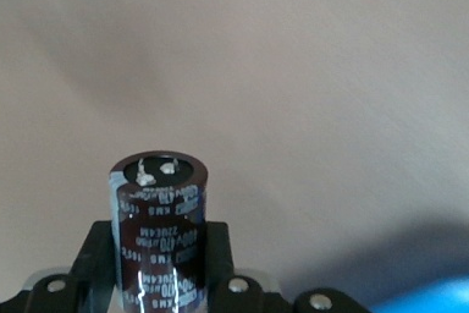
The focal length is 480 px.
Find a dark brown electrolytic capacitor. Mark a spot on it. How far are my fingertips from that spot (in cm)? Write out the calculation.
Where the fingertips would meet: at (158, 266), depth ≈ 16.4 cm
Dark brown electrolytic capacitor: at (158, 236), depth ≈ 13.7 cm
Forward = object depth − fingertip depth = 13.7 − 16.4 = -2.7 cm
Right of the fingertips ≈ 0.2 cm
Down from the fingertips ≈ -1.9 cm
Straight-line distance = √(forward² + right² + down²) = √((-2.7)² + 0.2² + (-1.9)²) = 3.3 cm
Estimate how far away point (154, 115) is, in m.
0.243
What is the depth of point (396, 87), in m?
0.223
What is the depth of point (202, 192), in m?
0.142
